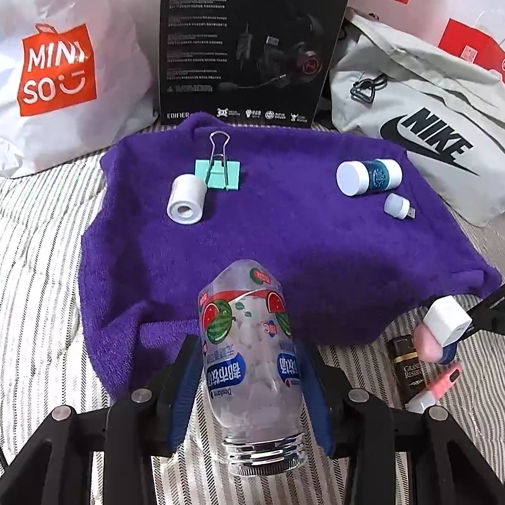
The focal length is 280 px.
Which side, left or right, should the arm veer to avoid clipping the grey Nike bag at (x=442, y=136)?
left
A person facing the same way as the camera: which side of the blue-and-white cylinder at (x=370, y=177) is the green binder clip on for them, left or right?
left
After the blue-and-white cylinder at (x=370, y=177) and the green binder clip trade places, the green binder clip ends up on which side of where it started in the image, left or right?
right
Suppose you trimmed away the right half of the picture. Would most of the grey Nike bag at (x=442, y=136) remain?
no
